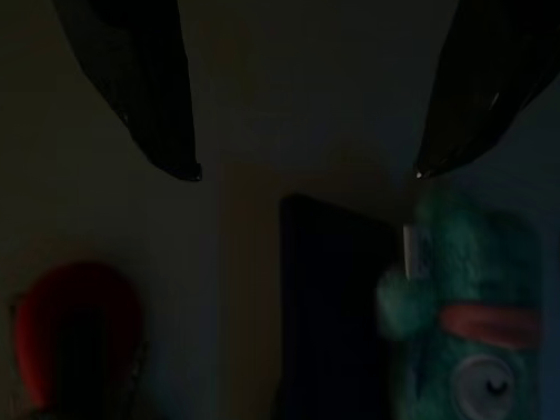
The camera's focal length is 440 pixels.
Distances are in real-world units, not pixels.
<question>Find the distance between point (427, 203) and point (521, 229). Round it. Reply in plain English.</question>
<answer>Point (427, 203) and point (521, 229) are 0.04 metres apart.</answer>
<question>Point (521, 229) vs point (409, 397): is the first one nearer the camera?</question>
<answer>No</answer>
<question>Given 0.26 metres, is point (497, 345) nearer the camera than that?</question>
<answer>Yes</answer>
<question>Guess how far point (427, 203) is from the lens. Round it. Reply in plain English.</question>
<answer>The distance between the lens and point (427, 203) is 0.16 metres.</answer>
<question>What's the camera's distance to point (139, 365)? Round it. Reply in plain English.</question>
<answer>The range from the camera to point (139, 365) is 0.15 metres.</answer>
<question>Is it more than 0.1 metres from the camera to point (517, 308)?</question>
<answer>Yes</answer>
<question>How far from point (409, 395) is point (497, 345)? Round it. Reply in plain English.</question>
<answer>Taking depth into account, point (497, 345) and point (409, 395) are 0.03 metres apart.</answer>
